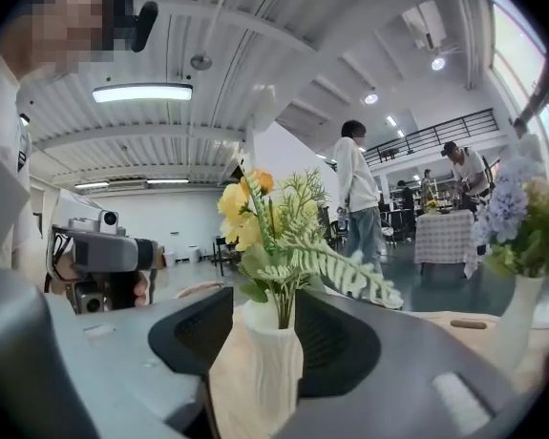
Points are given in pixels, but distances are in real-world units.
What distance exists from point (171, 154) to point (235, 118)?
6.183 feet

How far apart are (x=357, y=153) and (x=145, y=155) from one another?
13.216 ft

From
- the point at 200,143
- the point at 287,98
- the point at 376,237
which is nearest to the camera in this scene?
the point at 376,237

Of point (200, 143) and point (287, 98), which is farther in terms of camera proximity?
point (200, 143)

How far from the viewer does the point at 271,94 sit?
165.5 centimetres

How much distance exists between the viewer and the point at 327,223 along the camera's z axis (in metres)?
3.233

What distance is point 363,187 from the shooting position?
39.92 inches

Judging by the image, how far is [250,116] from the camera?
2172mm

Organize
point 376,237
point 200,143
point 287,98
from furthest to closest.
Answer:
1. point 200,143
2. point 287,98
3. point 376,237

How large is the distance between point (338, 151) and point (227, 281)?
9.266ft

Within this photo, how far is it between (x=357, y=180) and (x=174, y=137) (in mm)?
3169

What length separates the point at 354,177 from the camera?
3.440 ft

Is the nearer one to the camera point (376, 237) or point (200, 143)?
point (376, 237)

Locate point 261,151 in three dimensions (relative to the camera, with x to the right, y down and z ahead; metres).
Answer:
(-0.215, -1.134, 2.258)

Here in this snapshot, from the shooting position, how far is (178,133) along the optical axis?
1.982 meters

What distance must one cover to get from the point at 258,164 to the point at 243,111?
958 mm

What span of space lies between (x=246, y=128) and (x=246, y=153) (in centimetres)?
58.5

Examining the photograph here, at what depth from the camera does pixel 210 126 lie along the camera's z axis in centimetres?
220.9

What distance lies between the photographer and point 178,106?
1549 millimetres

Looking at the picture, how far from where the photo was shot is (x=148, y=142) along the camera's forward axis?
211.2 centimetres

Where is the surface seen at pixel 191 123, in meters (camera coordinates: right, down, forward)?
(-1.234, -1.455, 1.747)

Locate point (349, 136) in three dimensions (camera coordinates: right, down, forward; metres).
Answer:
(0.696, -0.754, 1.146)
